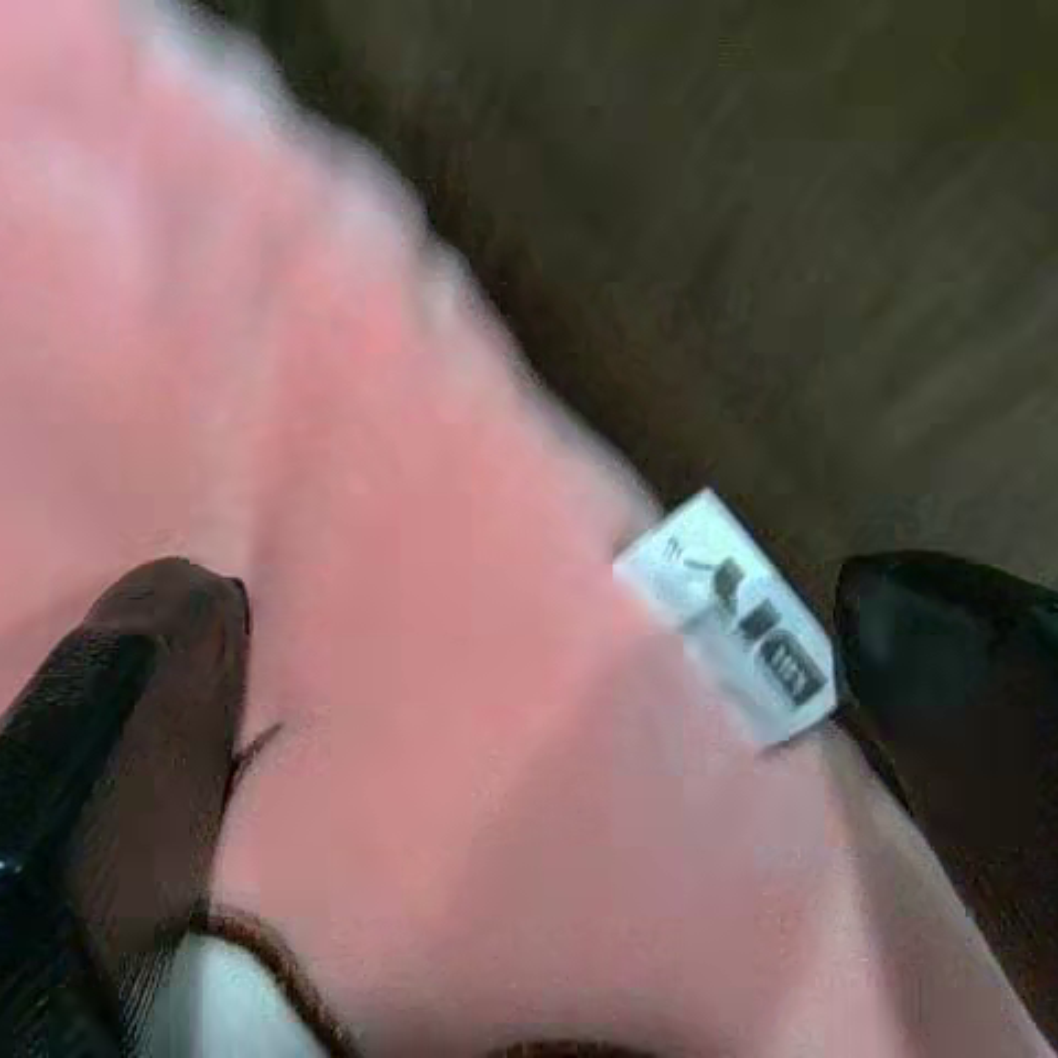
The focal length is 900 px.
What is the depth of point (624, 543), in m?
0.11
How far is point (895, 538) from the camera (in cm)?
11.4
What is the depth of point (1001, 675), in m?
0.08
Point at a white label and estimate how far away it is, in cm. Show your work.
Pixel: (730, 611)
Opposite edges: (659, 523), (821, 722)
Span in the image = √((821 - 659)² + (722 - 523)²) = 257 px
Real span ≈ 3.0 cm
Distance = focal length · real span / span in the image = 900 · 3.0 / 257 = 10.5 cm
